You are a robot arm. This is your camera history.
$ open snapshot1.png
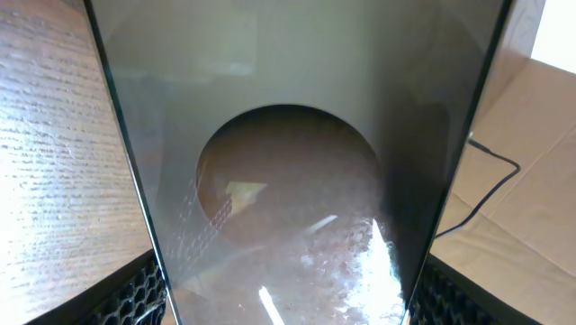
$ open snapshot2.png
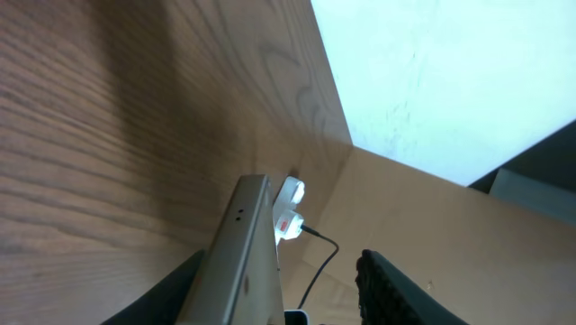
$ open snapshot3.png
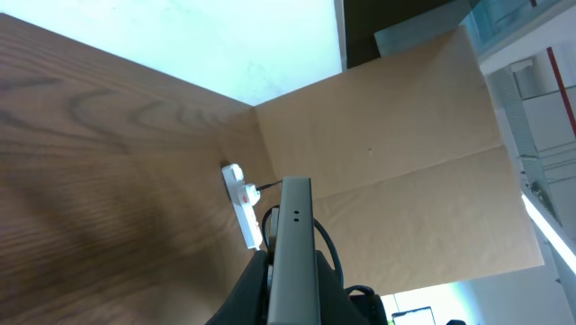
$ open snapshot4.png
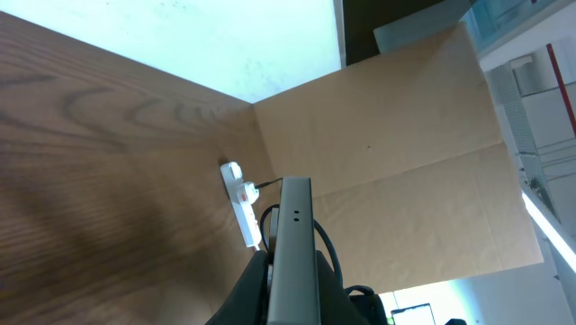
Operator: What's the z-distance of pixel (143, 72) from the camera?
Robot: 52.1 cm
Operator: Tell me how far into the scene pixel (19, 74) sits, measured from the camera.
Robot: 30.6 cm
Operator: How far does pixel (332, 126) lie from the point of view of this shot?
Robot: 104.9 cm
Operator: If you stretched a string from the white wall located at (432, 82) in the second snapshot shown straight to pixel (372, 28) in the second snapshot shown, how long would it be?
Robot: 13.1 cm
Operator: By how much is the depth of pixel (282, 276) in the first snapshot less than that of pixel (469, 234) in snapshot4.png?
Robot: 88.1 cm
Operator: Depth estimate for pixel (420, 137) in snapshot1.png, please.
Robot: 7.0 cm
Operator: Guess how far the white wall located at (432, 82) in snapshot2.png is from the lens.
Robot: 43.9 cm
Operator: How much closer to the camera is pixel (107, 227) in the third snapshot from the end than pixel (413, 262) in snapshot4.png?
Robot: 78.1 cm
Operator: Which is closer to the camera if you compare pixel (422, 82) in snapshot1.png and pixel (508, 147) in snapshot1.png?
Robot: pixel (422, 82) in snapshot1.png
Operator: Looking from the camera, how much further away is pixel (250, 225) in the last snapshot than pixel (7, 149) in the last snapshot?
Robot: 42.9 cm
